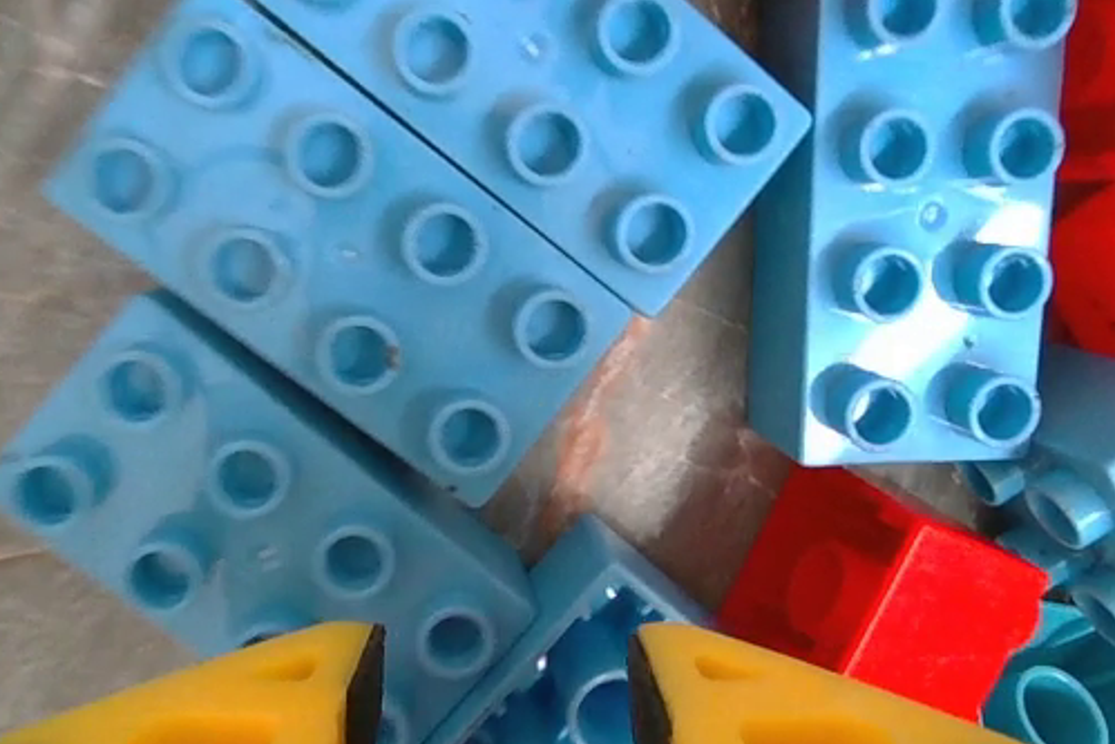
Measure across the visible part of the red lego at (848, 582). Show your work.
True size: about 3.6 cm
Edge pixels: (757, 537), (1005, 661)
Size in the image = sqrt((1005 - 757)^2 + (661 - 537)^2) = 277 px
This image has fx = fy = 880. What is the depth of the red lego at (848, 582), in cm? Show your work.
Distance from the camera = focal length * true size / size in the image = 880 * 3.6 / 277 = 11.4 cm
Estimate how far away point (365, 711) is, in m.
0.076
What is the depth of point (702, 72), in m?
0.103
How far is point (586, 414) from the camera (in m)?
0.128
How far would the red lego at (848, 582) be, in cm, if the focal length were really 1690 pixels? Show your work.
Distance from the camera = focal length * true size / size in the image = 1690 * 3.6 / 277 = 22.0 cm
